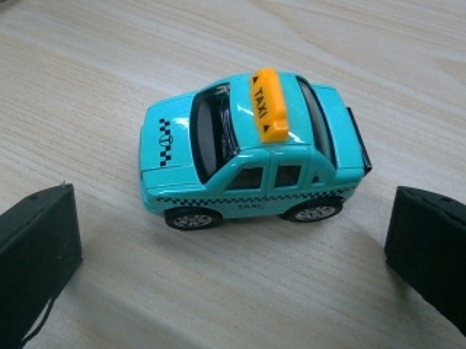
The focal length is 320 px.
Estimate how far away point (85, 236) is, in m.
0.100
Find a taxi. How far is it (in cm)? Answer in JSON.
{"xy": [252, 153], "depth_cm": 7.6}
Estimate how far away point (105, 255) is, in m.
0.097
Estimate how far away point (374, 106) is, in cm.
12.3
